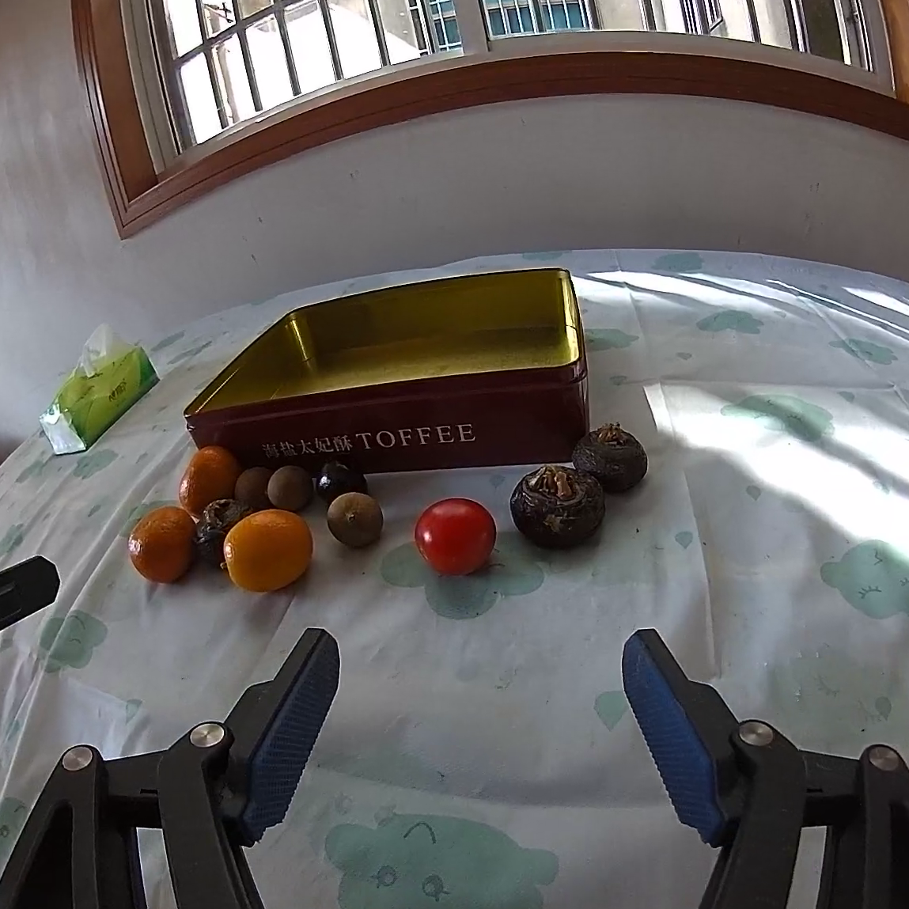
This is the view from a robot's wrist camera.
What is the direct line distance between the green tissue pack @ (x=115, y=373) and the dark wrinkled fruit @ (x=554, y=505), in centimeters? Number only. 50.9
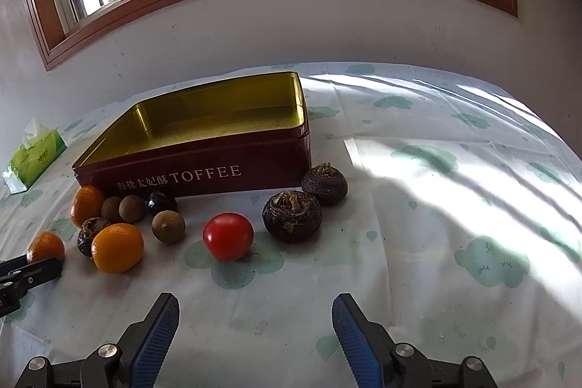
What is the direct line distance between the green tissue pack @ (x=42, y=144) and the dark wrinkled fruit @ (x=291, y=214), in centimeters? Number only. 50.6
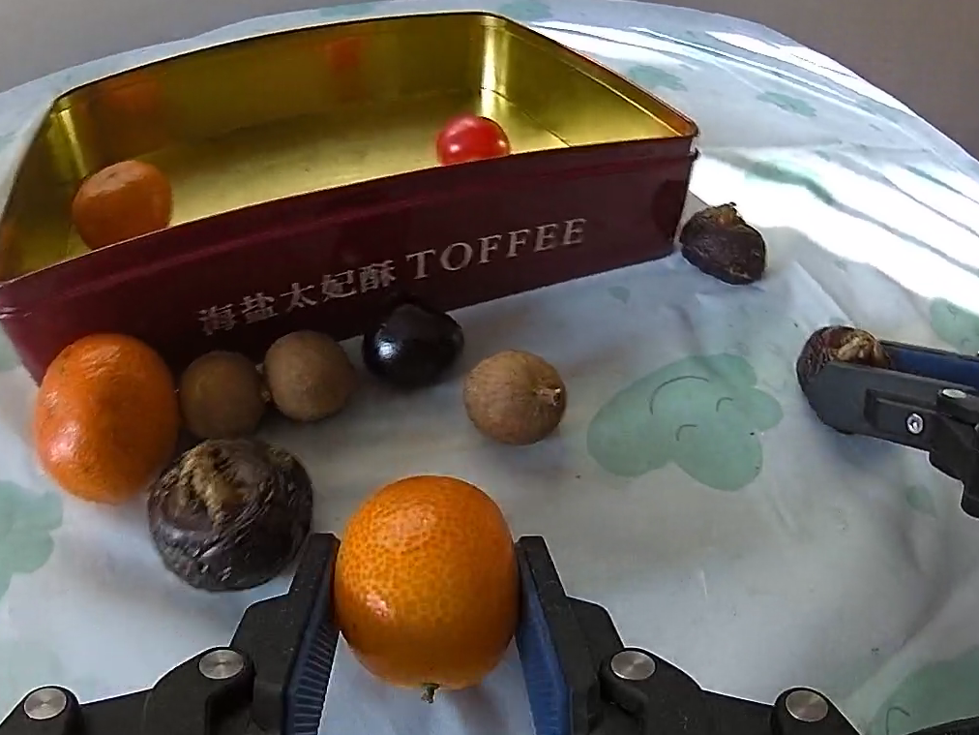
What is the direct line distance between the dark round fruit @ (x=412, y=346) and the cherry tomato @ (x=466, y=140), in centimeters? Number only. 11.1
